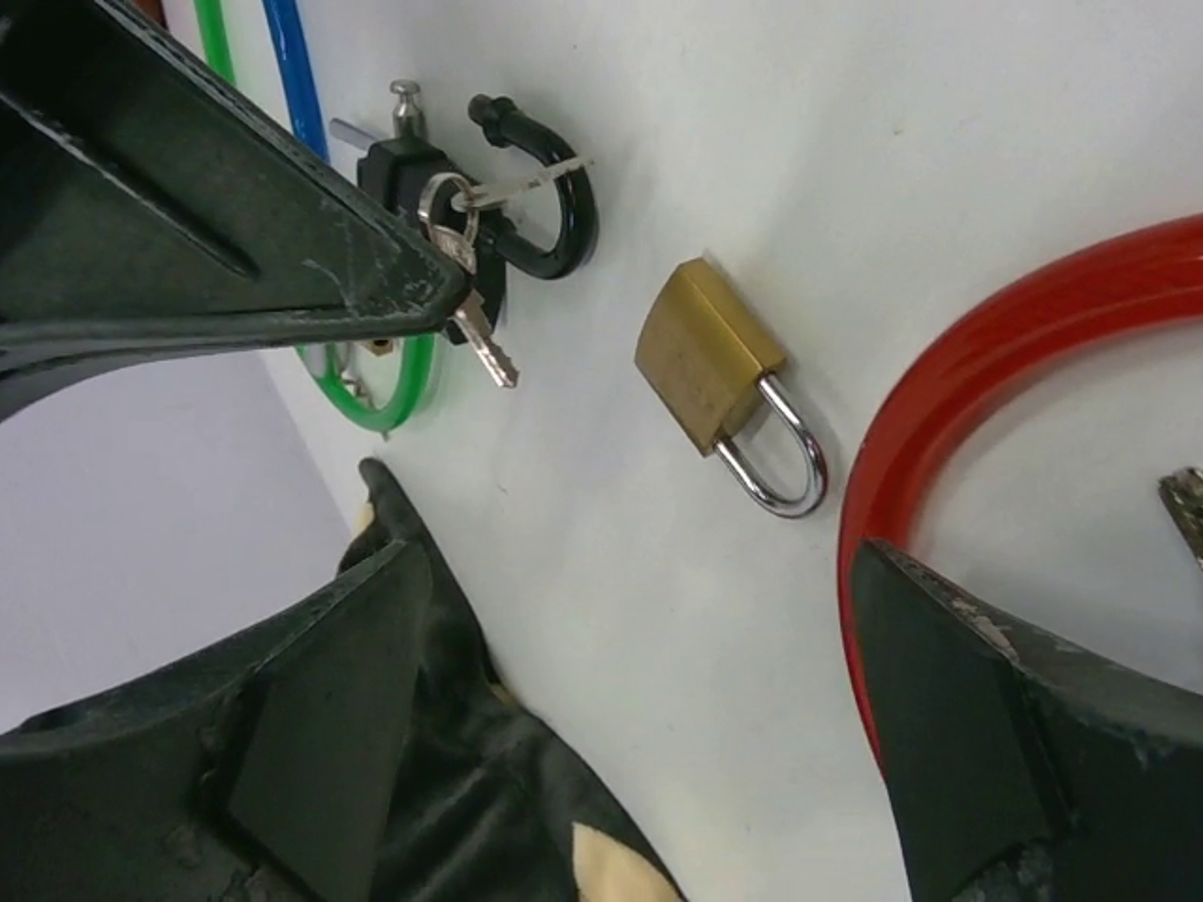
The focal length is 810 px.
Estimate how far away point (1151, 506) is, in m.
0.121
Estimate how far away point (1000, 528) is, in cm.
14.4
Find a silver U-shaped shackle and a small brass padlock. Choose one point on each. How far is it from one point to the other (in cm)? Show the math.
Silver U-shaped shackle: at (790, 508), depth ≈ 18.2 cm
Small brass padlock: at (707, 357), depth ≈ 17.8 cm
Gap in the image plane ≈ 3.8 cm
Depth gap = 18.2 - 17.8 = 0.4 cm
Total distance = √(gap in the image plane² + depth gap²) = √(3.8² + 0.4²) = 3.8 cm
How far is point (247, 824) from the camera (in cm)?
7.9
